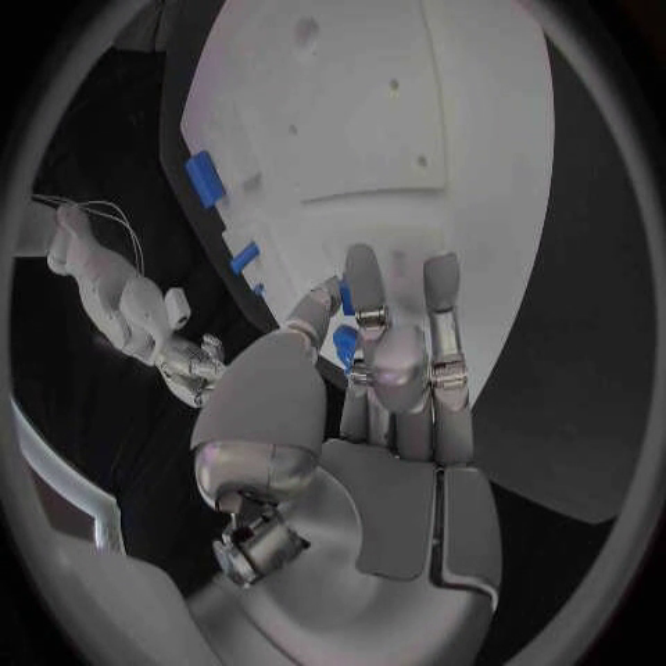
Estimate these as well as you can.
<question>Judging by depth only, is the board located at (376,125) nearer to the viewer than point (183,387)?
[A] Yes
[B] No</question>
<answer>A</answer>
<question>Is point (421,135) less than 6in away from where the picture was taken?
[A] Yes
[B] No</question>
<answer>A</answer>
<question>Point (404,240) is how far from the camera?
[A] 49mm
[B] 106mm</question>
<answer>B</answer>
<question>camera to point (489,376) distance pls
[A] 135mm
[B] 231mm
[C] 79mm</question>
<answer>A</answer>
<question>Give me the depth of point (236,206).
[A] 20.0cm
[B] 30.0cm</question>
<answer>A</answer>
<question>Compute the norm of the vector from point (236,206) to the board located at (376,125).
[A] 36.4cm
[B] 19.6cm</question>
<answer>B</answer>
